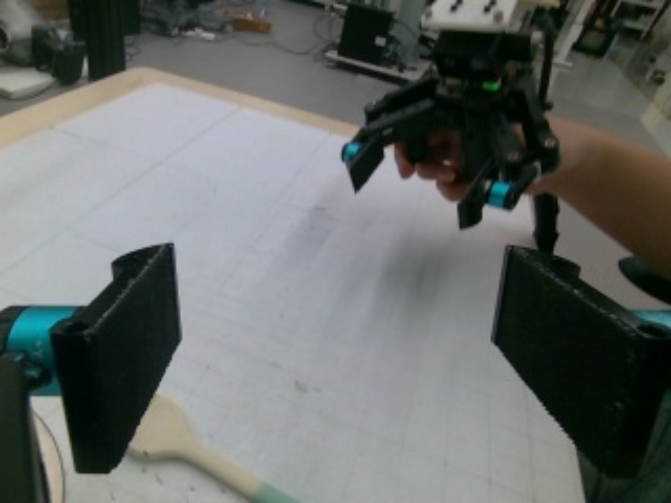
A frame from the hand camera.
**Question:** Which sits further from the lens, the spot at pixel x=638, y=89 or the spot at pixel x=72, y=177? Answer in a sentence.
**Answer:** In terms of distance to the camera, between the spot at pixel x=72, y=177 and the spot at pixel x=638, y=89 the larger belongs to the spot at pixel x=638, y=89.

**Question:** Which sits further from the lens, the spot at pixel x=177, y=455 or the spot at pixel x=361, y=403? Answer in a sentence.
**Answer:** In terms of distance to the camera, between the spot at pixel x=361, y=403 and the spot at pixel x=177, y=455 the larger belongs to the spot at pixel x=361, y=403.

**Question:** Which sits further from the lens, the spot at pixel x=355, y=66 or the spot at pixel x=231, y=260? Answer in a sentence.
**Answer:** In terms of distance to the camera, between the spot at pixel x=231, y=260 and the spot at pixel x=355, y=66 the larger belongs to the spot at pixel x=355, y=66.

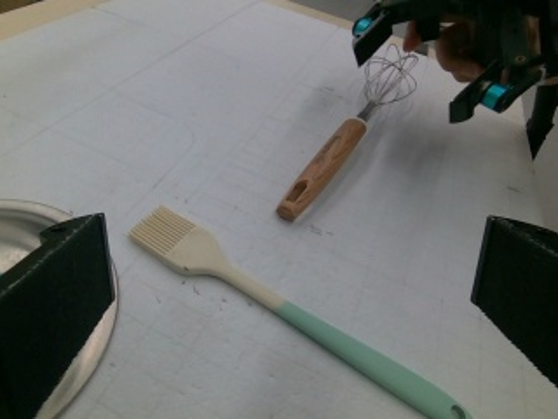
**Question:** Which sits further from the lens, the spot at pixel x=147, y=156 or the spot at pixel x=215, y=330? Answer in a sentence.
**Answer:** In terms of distance to the camera, between the spot at pixel x=215, y=330 and the spot at pixel x=147, y=156 the larger belongs to the spot at pixel x=147, y=156.

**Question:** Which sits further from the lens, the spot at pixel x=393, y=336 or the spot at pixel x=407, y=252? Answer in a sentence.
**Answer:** In terms of distance to the camera, between the spot at pixel x=407, y=252 and the spot at pixel x=393, y=336 the larger belongs to the spot at pixel x=407, y=252.

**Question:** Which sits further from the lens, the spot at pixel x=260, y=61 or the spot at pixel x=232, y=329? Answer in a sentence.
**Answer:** In terms of distance to the camera, between the spot at pixel x=232, y=329 and the spot at pixel x=260, y=61 the larger belongs to the spot at pixel x=260, y=61.

